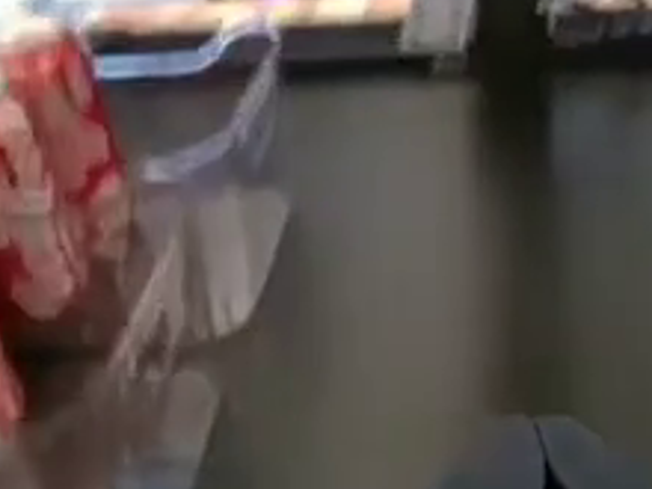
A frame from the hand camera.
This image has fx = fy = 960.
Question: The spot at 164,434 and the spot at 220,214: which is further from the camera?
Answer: spot at 220,214

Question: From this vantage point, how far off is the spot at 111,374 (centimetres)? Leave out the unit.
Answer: 49.9

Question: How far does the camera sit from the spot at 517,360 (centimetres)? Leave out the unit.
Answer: 45.7

